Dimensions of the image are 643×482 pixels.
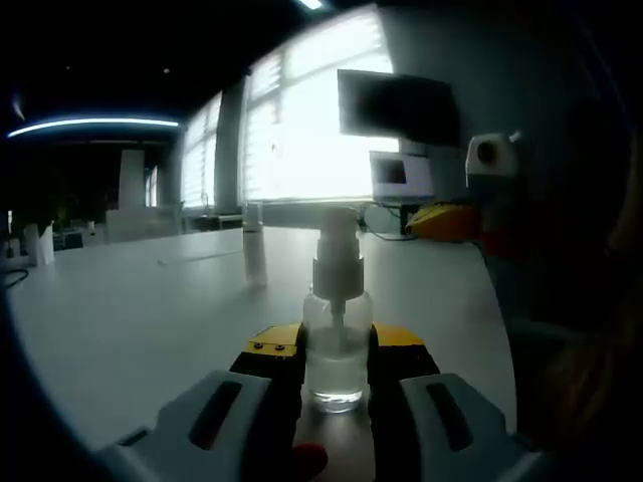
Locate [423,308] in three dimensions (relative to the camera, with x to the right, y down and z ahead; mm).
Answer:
(109, 85, 214)

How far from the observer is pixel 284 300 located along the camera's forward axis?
0.800 feet

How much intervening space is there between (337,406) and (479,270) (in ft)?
1.200

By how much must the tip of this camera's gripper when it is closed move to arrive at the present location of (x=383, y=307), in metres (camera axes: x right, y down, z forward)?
(0.066, 0.034, 0.102)

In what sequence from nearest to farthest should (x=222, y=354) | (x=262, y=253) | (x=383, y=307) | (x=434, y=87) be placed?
(x=222, y=354), (x=383, y=307), (x=262, y=253), (x=434, y=87)

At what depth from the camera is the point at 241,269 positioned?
1.213 feet

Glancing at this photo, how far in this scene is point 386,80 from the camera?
0.751 m

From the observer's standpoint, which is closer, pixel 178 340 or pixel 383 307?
pixel 178 340

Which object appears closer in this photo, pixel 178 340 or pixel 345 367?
pixel 345 367

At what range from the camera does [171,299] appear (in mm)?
213

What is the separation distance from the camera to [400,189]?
84.1 cm

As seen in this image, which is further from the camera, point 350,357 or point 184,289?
point 184,289

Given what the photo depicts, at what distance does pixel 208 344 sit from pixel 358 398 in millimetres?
127

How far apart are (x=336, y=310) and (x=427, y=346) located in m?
0.118

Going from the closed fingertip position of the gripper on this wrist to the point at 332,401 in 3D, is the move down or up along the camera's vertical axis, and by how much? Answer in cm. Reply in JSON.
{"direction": "down", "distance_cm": 3.8}

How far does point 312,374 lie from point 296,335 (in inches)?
0.99

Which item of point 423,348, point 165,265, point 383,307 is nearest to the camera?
point 423,348

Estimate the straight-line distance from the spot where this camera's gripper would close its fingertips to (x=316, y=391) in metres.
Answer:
0.048

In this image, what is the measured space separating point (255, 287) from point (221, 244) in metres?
0.444

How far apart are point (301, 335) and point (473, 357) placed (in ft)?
0.456

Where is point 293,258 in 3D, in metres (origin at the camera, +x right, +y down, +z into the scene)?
(-0.074, 0.054, 0.457)

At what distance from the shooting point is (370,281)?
1.032 feet

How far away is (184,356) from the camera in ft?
0.384

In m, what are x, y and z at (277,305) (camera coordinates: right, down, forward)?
(-0.057, 0.082, 0.228)

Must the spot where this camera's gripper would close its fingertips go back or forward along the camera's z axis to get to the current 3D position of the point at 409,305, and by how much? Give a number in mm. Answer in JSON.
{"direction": "forward", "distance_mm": 101}

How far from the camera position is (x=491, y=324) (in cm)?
15.4

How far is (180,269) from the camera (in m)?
0.348
